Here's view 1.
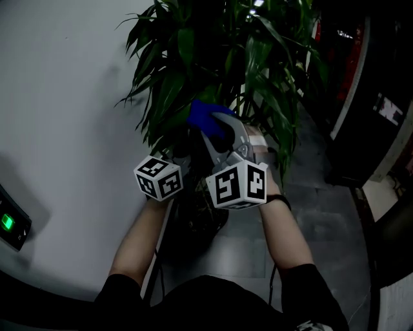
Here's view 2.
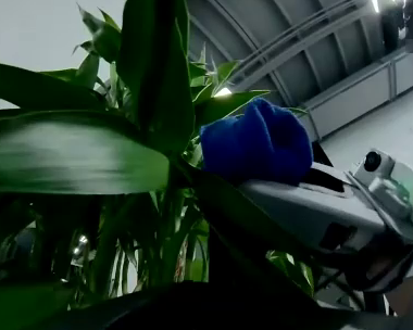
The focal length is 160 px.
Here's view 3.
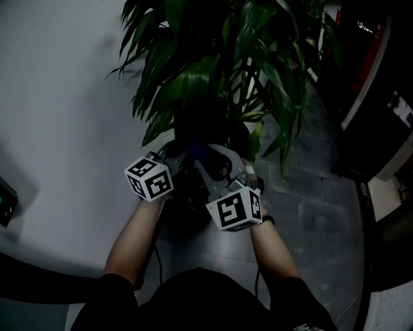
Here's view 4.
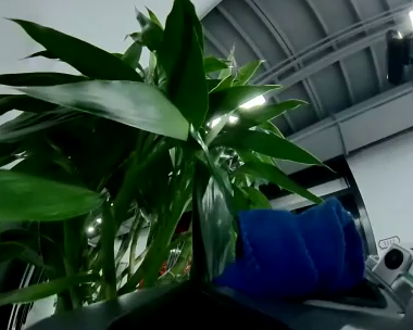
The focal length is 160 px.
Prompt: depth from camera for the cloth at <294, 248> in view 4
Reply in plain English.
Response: The photo places the cloth at <294, 248> in view 4 at a depth of 6.4 centimeters.

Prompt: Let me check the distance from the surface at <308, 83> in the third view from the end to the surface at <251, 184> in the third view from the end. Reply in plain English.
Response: The 3D distance between the surface at <308, 83> in the third view from the end and the surface at <251, 184> in the third view from the end comes to 254.7 centimeters.

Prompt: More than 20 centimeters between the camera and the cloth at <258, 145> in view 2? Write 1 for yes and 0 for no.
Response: 0

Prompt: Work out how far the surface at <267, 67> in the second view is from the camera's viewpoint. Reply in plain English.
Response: The camera sees the surface at <267, 67> in the second view at a depth of 183.3 centimeters.

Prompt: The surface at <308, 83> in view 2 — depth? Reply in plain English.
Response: Judging by eye, the surface at <308, 83> in view 2 is 198.1 centimeters from the camera.

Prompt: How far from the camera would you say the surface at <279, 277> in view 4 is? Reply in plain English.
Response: Judging by eye, the surface at <279, 277> in view 4 is 6.2 centimeters from the camera.

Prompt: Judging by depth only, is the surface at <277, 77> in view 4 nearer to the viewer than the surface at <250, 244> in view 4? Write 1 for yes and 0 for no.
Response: 0

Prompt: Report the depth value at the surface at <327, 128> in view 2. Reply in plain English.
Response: From the lens, the surface at <327, 128> in view 2 is about 202.5 centimeters away.

